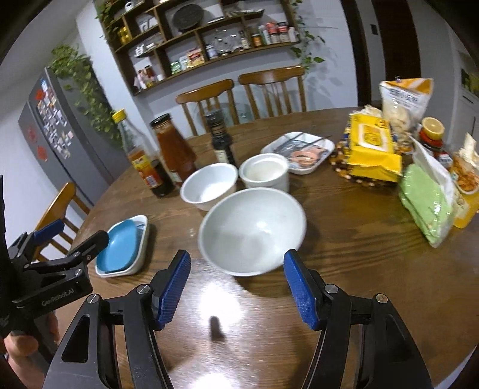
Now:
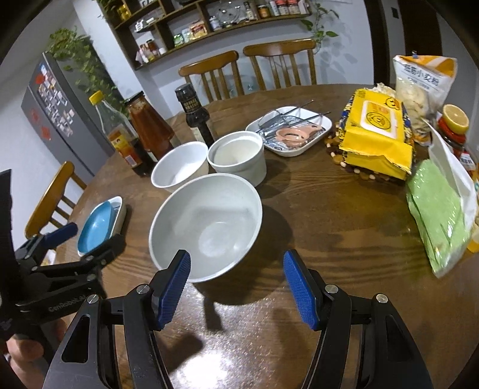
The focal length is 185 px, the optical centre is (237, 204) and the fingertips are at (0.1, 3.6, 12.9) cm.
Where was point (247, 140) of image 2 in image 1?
[271, 161]
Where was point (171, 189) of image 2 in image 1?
[203, 205]
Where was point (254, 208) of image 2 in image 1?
[295, 213]
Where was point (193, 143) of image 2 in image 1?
[219, 164]
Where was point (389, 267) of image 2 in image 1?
[396, 247]
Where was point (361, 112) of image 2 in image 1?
[358, 134]
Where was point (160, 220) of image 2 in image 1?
[206, 231]
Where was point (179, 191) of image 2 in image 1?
[221, 204]
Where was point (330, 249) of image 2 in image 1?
[351, 240]
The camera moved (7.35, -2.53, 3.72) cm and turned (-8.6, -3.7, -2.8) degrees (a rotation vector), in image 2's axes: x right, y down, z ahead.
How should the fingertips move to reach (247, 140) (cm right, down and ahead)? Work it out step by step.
In image 1: (271, 161)
Lens distortion: small
Corrected for the turn = (271, 161) rotated by (8.6, 3.7, 2.8) degrees = (288, 132)
Shift in x = 288 − 247 = 41 px
Pixels from centre = 288 − 237 = 51 px
Depth = (focal length × move right − pixels from centre × move ahead) ÷ shift = (185 × 7.35 − 51 × 3.72) ÷ 41 = (1359.75 − 189.72) ÷ 41 = 1170.03 ÷ 41 = 28.5 cm
Right of the camera ≈ 1.5 cm
Down from the camera ≈ -10.4 cm
Offset = (right, down, depth) − fingertips = (1.5, -10.4, 28.5) − (0.1, 3.6, 12.9) = (1.4, -14.0, 15.6) cm
Is that point where the fingertips would close? no
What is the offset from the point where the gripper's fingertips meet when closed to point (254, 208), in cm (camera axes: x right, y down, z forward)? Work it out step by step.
In image 1: (295, 213)
Lens distortion: small
Corrected for the turn = (295, 213) rotated by (8.6, 3.7, 2.8) degrees = (309, 188)
Shift in x = 309 − 254 = 55 px
Pixels from centre = 309 − 237 = 72 px
Depth = (focal length × move right − pixels from centre × move ahead) ÷ shift = (185 × 7.35 − 72 × 3.72) ÷ 55 = (1359.75 − 267.84) ÷ 55 = 1091.91 ÷ 55 = 19.9 cm
Right of the camera = (x − centre x) × depth ÷ focal length = (254 − 237) × 19.9 ÷ 185 = 1.8 cm
Down from the camera = (y − centre y) × depth ÷ focal length = (208 − 204) × 19.9 ÷ 185 = 0.4 cm
Offset = (right, down, depth) − fingertips = (1.8, 0.4, 19.9) − (0.1, 3.6, 12.9) = (1.7, -3.2, 7.0) cm
Is that point where the fingertips would close? no
